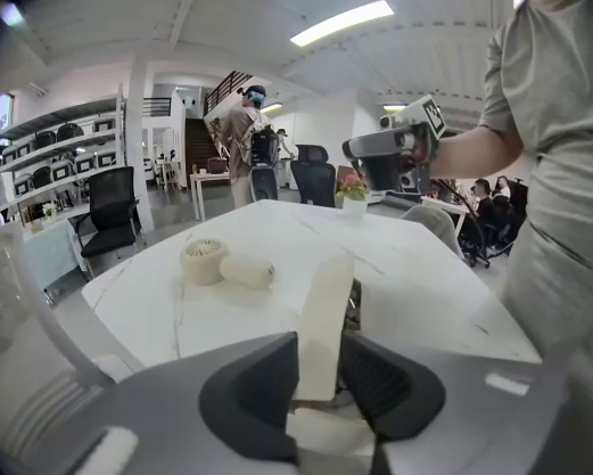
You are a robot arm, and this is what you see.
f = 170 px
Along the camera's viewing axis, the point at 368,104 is 127 in out.
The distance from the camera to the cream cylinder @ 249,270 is 8 in.
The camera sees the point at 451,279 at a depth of 10 in.
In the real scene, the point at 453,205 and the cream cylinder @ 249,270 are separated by 101 in, point to point.
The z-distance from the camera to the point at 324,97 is 135 in.
